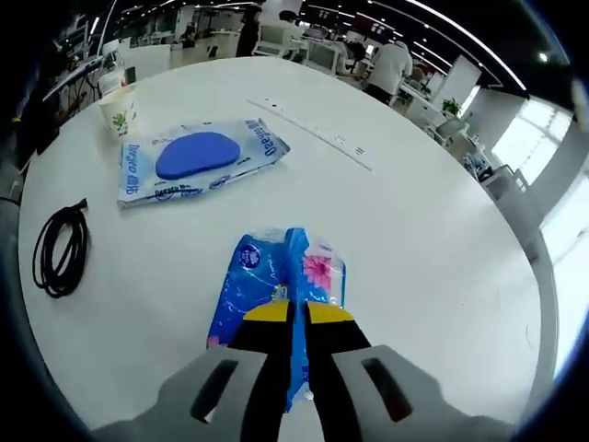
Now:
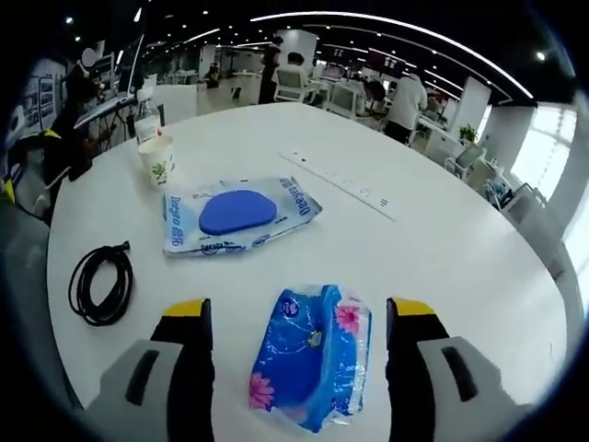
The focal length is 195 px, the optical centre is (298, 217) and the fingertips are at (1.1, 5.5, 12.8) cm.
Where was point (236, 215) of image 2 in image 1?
[196, 158]
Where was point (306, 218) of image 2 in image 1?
[271, 159]
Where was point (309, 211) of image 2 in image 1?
[276, 151]
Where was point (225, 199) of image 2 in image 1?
[185, 142]
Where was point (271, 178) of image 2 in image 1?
[237, 120]
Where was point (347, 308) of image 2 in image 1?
[317, 259]
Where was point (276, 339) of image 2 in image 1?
[234, 294]
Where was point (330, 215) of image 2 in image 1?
[299, 156]
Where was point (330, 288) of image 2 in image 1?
[296, 232]
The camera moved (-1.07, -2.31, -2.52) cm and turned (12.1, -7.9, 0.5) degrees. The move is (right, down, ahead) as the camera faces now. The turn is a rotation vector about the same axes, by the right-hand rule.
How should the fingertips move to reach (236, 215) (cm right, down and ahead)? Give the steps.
Match in image 1: (196, 158)
Lens distortion: too large to triangulate
Estimated depth ≈ 25.5 cm
Right of the camera ≈ -8.3 cm
Down from the camera ≈ -0.1 cm
From the fingertips = (right, down, depth) − fingertips = (-8.3, -0.1, 25.5) − (1.1, 5.5, 12.8) = (-9.4, -5.6, 12.7) cm
Between the fingers? no
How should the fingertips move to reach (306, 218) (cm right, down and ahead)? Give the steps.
Match in image 1: (271, 159)
Lens distortion: too large to triangulate
Estimated depth ≈ 27.3 cm
Right of the camera = (x − centre x) × depth ÷ focal length = (306 − 298) × 27.3 ÷ 195 = 1.1 cm
Down from the camera = (y − centre y) × depth ÷ focal length = (218 − 217) × 27.3 ÷ 195 = 0.1 cm
From the fingertips = (right, down, depth) − fingertips = (1.1, 0.1, 27.3) − (1.1, 5.5, 12.8) = (0.0, -5.4, 14.5) cm
Between the fingers? no
